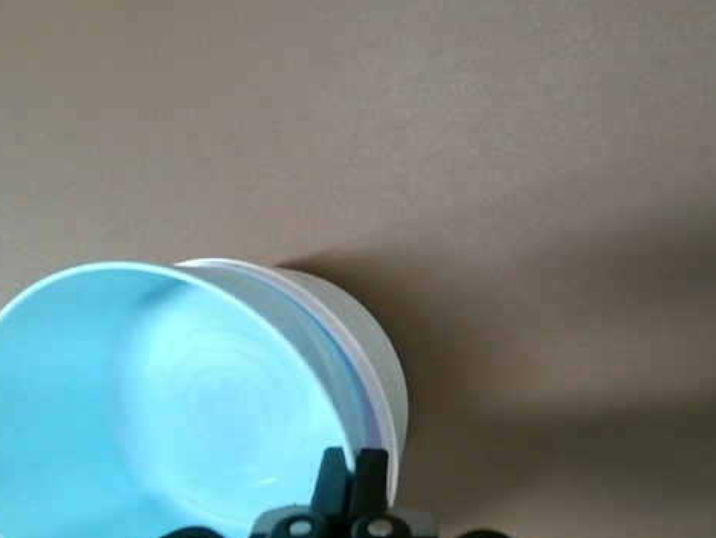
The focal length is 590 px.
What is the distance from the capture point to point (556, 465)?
204 mm

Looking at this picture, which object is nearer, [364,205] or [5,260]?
[364,205]

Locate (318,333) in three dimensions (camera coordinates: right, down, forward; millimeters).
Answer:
(-11, 18, 165)

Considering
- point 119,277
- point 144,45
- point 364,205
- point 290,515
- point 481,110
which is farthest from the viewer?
point 144,45

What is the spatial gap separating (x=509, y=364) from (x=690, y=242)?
7.2cm

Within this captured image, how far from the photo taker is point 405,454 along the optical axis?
8.95 inches

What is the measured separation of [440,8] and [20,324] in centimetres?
16.3

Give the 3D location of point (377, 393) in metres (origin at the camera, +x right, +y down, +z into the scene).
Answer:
(0.006, 0.037, 0.177)

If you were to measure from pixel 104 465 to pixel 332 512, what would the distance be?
0.109 meters

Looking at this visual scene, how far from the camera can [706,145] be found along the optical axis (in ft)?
0.564

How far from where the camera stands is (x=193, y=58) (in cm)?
23.8

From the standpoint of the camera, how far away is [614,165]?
7.21 inches

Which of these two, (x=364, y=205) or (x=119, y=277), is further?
(x=364, y=205)

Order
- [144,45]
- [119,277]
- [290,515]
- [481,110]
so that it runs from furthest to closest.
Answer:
[144,45] > [481,110] > [119,277] > [290,515]

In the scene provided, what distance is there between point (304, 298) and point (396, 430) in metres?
0.052

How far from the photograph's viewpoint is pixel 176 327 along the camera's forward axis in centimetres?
20.2

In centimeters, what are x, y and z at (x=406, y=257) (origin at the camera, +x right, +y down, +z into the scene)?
(1.8, -0.4, 21.5)

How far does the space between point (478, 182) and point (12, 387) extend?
15.8 cm

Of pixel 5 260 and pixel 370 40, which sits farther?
pixel 5 260

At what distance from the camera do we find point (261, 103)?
0.229 m

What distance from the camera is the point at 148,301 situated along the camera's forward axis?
199 mm

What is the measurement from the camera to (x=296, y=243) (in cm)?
23.2

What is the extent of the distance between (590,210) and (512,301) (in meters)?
0.040
